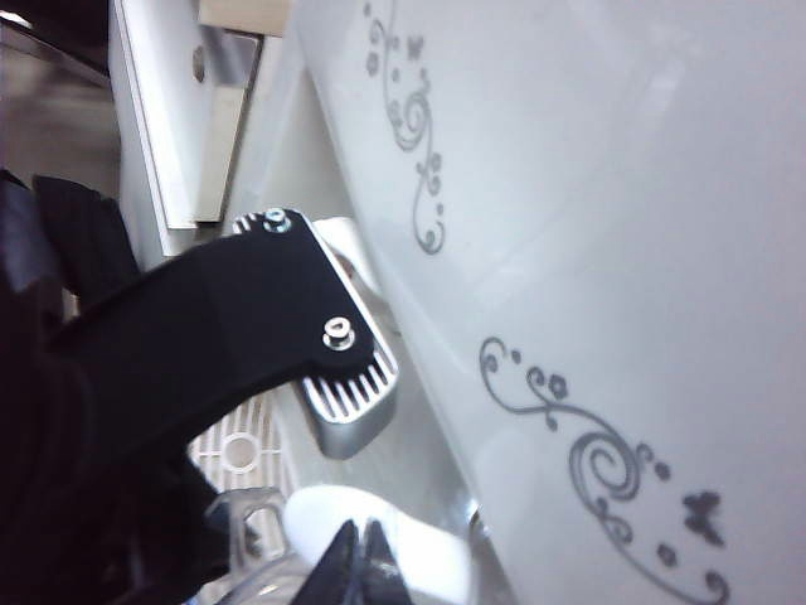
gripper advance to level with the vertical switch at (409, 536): 0.8 inches
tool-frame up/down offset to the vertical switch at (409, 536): Down 1.2 inches
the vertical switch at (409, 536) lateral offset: Right 0.3 inches
